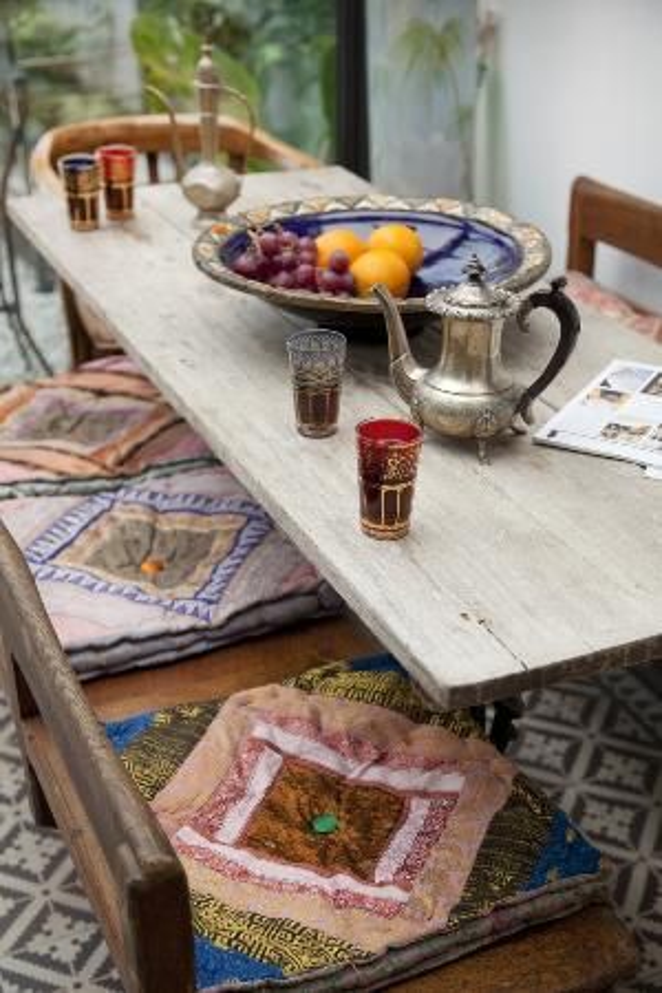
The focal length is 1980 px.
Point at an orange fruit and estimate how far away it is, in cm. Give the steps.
Pixel: (380, 272)
Edge pixels: (349, 268), (409, 276)
Apparent size = sqrt((409 - 349)^2 + (276 - 268)^2) = 61 px
Actual size: about 6.3 cm
Depth = focal length * actual size / apparent size = 1980 * 6.3 / 61 = 204.5 cm
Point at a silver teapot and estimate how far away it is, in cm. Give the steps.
Pixel: (475, 358)
Edge pixels: (411, 411), (563, 281)
Apparent size = sqrt((563 - 411)^2 + (411 - 281)^2) = 200 px
Actual size: about 18.4 cm
Depth = focal length * actual size / apparent size = 1980 * 18.4 / 200 = 182.2 cm
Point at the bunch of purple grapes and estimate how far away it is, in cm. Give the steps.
Pixel: (292, 263)
Edge pixels: (243, 250), (351, 279)
Apparent size = sqrt((351 - 243)^2 + (279 - 250)^2) = 112 px
Actual size: about 11.9 cm
Depth = focal length * actual size / apparent size = 1980 * 11.9 / 112 = 210.4 cm
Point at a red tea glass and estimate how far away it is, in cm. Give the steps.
Pixel: (387, 475)
Edge pixels: (385, 539), (389, 420)
Apparent size = sqrt((389 - 385)^2 + (539 - 420)^2) = 119 px
Actual size: about 10.1 cm
Depth = focal length * actual size / apparent size = 1980 * 10.1 / 119 = 168.1 cm
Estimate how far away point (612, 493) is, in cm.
178.9
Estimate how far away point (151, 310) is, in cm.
222.4
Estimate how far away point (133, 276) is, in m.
2.331
